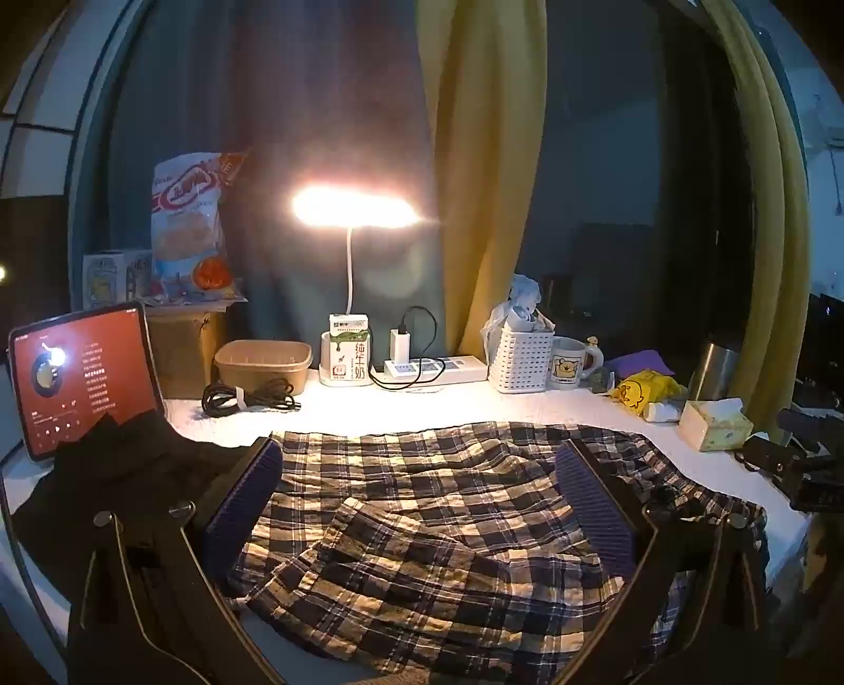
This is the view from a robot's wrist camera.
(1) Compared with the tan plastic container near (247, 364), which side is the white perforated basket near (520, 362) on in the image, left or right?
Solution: Right.
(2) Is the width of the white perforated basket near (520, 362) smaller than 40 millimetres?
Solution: No.
